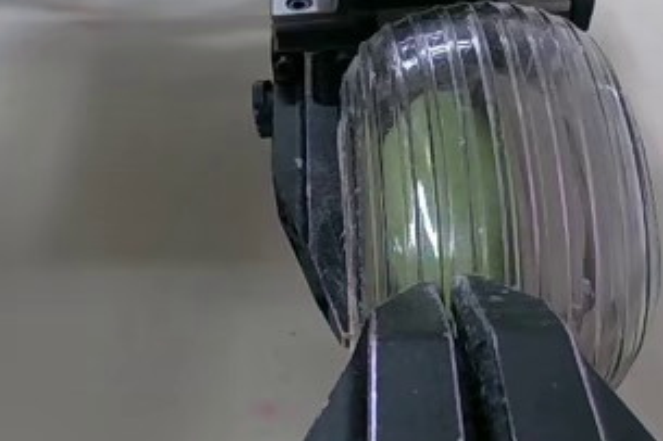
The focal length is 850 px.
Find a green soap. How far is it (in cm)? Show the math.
Location: (444, 220)
Endpoints: (385, 195), (497, 188)
Size in pixels = sqrt((497 - 385)^2 + (195 - 188)^2) = 112 px
Real size ≈ 1.7 cm
Depth = focal length * real size / size in pixels = 850 * 1.7 / 112 = 12.9 cm
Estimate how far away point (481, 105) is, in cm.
12.6
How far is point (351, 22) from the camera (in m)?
0.187
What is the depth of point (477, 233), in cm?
11.8
